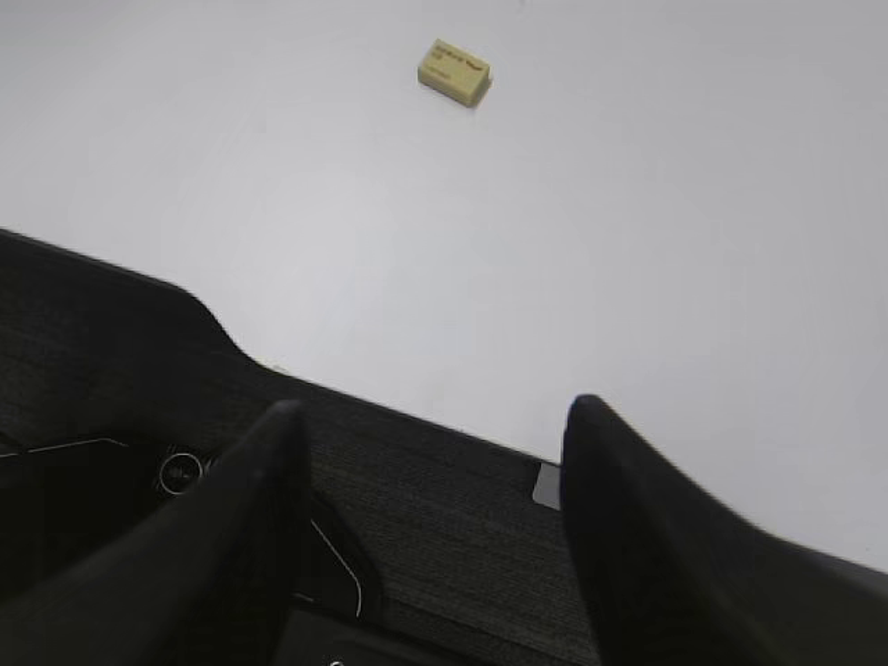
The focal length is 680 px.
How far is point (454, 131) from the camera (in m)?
0.35
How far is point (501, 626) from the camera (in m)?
0.97
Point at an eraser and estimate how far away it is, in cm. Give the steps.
Location: (451, 70)
Edges: (425, 57), (485, 89)
Span in pixels = √((485 - 425)² + (89 - 57)²) = 68 px
True span ≈ 3.5 cm
Distance = focal length × true span / span in pixels = 680 × 3.5 / 68 = 35.0 cm
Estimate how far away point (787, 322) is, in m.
0.33
